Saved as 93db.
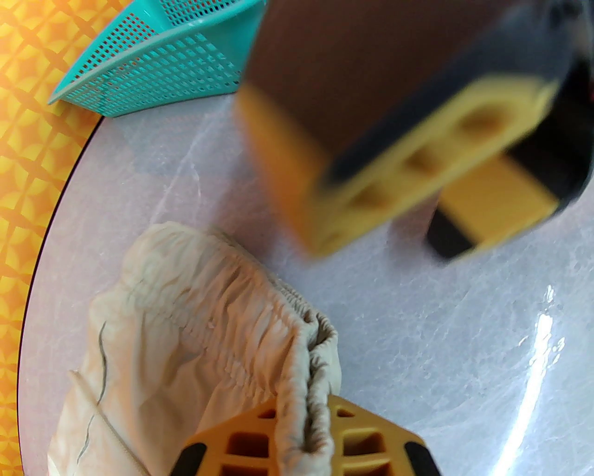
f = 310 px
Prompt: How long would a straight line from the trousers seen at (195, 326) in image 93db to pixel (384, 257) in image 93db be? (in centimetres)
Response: Roughly 12.4 centimetres.

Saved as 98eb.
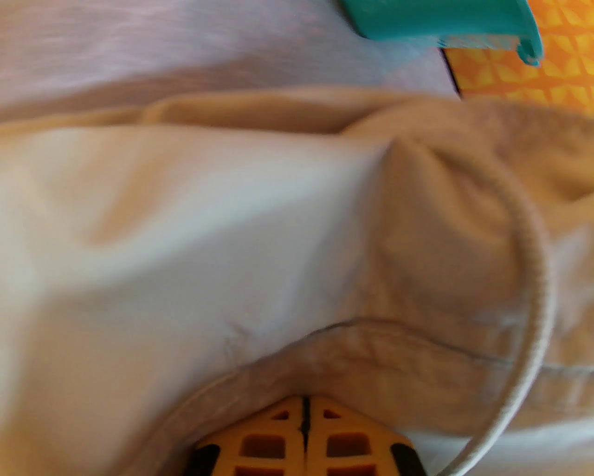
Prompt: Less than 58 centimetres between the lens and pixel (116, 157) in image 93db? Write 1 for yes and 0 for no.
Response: 1

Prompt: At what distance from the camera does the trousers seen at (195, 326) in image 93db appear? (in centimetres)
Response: Its depth is about 18.8 centimetres.

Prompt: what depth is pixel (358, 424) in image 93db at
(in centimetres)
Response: Close to 6.8 centimetres.

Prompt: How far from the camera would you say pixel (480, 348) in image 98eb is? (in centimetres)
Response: About 6.5 centimetres.

